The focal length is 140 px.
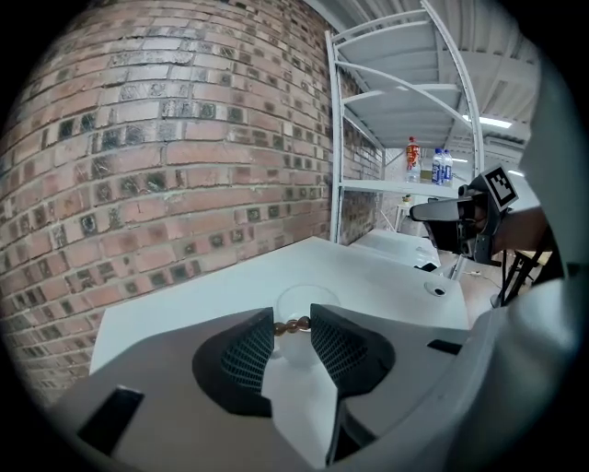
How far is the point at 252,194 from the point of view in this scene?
42.0cm

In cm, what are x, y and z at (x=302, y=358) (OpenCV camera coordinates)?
(1.0, 18.2, 16.4)

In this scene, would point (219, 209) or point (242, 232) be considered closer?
point (219, 209)

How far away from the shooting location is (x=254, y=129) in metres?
0.366

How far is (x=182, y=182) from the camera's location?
278 mm

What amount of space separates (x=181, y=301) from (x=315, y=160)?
0.688 meters

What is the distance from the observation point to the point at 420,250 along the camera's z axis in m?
0.849

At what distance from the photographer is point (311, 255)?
48.7 centimetres

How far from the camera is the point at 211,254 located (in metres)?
0.369

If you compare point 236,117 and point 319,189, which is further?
point 319,189

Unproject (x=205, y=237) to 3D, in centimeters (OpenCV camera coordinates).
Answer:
(-25.0, 0.9, 34.9)

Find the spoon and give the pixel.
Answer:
(292, 324)

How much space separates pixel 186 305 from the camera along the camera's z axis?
244 mm

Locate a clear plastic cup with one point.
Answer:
(307,302)

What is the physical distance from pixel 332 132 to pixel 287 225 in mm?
553

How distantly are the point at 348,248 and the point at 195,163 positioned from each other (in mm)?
581

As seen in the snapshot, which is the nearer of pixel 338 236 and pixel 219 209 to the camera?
pixel 219 209

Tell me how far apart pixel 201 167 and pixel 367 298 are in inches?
20.39

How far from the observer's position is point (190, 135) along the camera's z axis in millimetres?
256
